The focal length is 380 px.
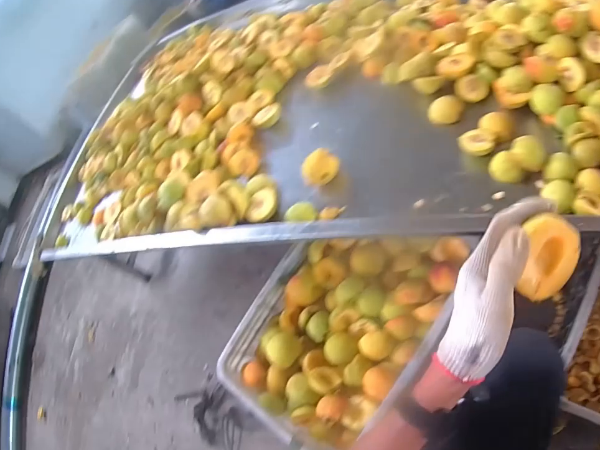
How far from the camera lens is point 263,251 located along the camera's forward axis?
122.8cm

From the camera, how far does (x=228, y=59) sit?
989 millimetres

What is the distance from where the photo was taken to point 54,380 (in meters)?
1.585

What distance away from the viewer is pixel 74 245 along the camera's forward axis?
1101 mm

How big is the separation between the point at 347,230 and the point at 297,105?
39.2 cm

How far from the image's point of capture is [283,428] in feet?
2.249

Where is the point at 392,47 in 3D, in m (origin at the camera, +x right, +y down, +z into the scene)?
(0.192, -0.427, 0.824)

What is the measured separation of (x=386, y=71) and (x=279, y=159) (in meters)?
0.309

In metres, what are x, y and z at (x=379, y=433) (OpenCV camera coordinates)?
(0.067, 0.192, 0.310)

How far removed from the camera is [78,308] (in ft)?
5.495

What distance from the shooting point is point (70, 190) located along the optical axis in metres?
1.328

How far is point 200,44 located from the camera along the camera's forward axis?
1.259 m

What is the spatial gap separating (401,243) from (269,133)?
0.411 meters

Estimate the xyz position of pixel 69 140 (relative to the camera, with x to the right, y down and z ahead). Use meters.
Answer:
(-1.816, -0.700, 2.521)

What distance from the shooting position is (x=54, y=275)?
6.413ft

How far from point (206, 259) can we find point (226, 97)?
587 mm
